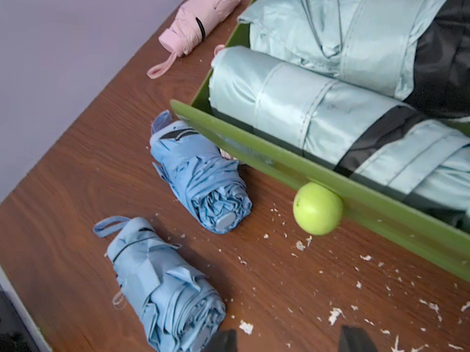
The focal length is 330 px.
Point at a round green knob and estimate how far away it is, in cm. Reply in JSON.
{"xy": [317, 207], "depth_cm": 15.0}
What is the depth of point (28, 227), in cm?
48.2
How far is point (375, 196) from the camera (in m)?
0.126
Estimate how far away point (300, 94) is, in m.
0.150
